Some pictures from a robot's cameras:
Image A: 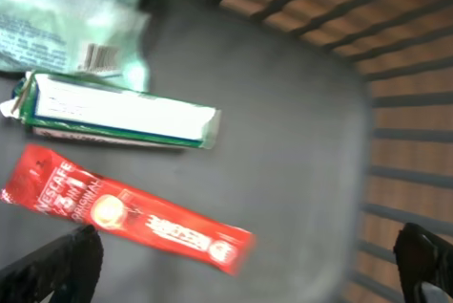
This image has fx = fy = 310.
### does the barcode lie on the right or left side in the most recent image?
left

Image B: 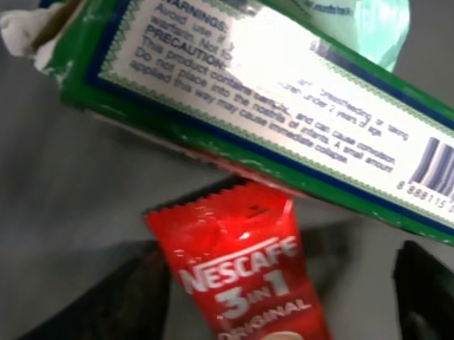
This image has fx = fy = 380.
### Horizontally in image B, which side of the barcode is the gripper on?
left

